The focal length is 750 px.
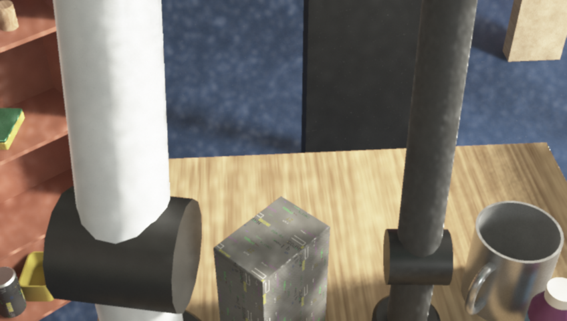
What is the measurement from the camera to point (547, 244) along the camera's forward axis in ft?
2.701

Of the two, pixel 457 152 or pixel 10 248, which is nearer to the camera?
pixel 457 152

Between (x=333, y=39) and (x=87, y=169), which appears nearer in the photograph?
(x=87, y=169)

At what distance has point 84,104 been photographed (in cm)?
55.3

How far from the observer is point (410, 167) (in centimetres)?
65.9

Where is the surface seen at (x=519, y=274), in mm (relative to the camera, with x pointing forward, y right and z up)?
(770, 244, -117)

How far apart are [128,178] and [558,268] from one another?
0.554 metres

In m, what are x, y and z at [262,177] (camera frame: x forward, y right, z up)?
(1.010, -0.029, -0.023)

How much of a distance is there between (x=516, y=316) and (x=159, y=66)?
0.492 metres

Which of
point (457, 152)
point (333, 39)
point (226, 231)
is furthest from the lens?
point (333, 39)

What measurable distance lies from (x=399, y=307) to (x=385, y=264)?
5.3cm

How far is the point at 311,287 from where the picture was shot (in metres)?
0.760

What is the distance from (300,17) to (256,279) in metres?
2.336

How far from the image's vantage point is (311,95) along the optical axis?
1.652 m

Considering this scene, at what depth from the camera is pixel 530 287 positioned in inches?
30.85

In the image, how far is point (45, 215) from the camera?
1744mm

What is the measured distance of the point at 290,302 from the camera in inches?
29.03

